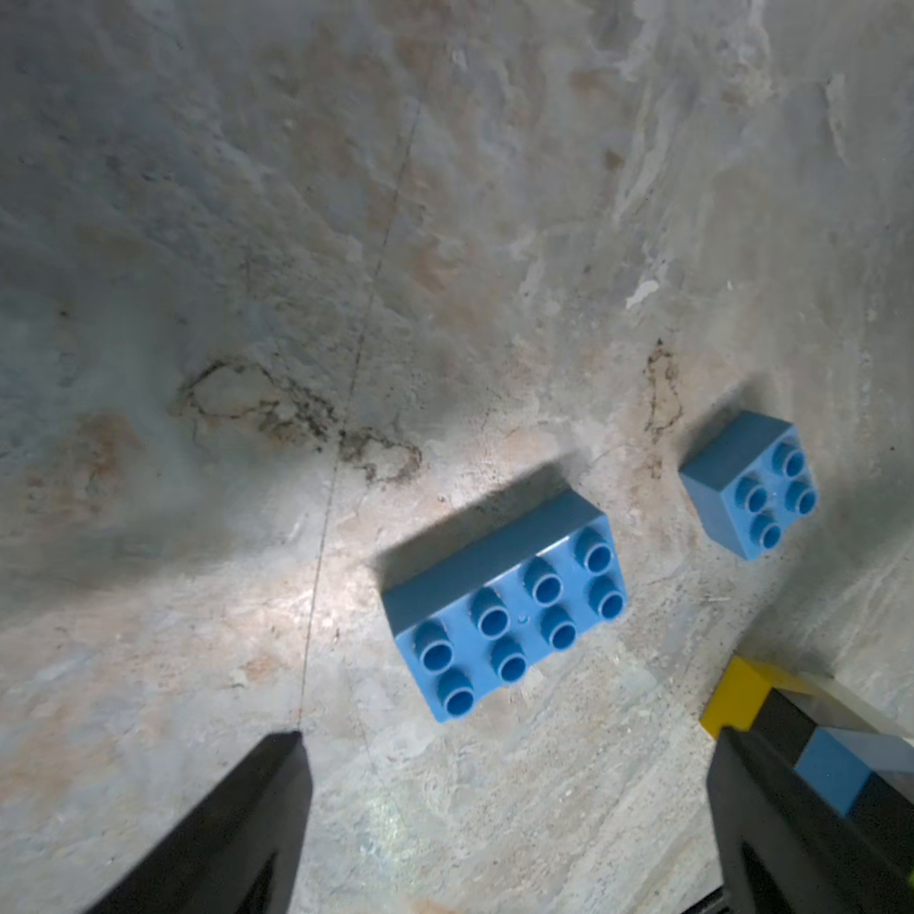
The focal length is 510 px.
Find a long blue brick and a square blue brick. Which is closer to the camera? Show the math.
Long blue brick: at (505, 605), depth ~ 13.1 cm
Square blue brick: at (749, 481), depth ~ 15.4 cm
Compare the depths: 13.1 < 15.4
Closer to the camera: long blue brick
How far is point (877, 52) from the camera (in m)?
0.15
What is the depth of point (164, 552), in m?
0.12
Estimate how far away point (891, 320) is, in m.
0.19
